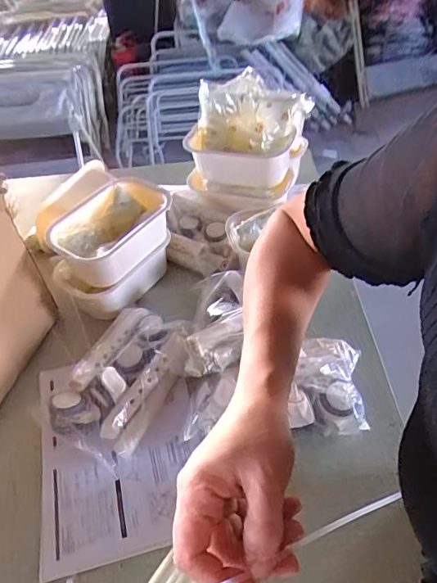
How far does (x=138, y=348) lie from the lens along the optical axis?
0.678 metres

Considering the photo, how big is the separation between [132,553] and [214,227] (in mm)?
567

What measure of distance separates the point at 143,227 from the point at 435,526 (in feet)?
1.851

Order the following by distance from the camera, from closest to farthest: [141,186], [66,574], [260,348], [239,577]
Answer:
[239,577], [260,348], [66,574], [141,186]

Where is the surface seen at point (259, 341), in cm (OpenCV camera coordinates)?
(2.9, 3.6, 33.8)

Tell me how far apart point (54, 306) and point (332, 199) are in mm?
2361

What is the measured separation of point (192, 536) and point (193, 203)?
703 millimetres

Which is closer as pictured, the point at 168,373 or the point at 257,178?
the point at 168,373

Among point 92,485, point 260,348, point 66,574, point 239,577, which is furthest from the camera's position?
point 92,485

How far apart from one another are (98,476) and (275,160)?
0.588 m

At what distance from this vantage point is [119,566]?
53.5cm

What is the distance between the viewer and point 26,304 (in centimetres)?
72.1

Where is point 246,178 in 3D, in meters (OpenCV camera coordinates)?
(0.053, -0.212, 0.876)

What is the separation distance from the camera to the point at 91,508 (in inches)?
22.84

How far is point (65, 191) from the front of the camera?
85.8cm

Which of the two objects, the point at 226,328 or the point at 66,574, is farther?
the point at 226,328

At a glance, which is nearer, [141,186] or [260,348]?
[260,348]

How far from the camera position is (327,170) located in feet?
9.064

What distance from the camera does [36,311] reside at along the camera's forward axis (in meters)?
0.743

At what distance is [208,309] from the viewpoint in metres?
0.736

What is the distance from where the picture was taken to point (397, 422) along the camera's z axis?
0.626 metres

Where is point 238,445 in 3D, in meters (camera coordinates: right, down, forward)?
(0.012, 0.092, 0.277)

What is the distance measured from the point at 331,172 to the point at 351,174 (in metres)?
0.115
